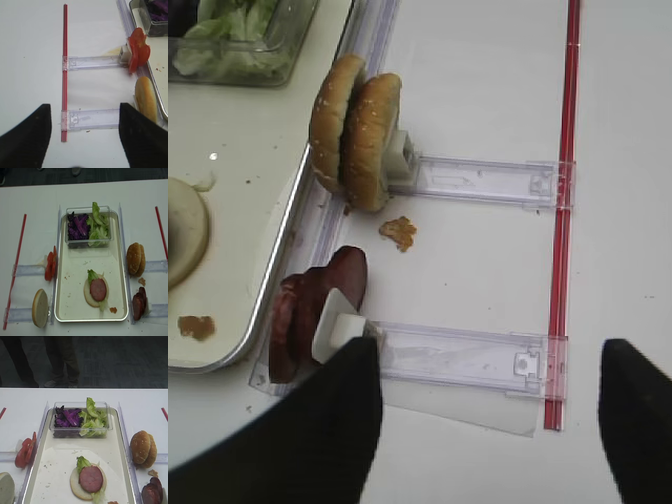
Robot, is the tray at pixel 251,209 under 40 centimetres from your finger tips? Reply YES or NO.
YES
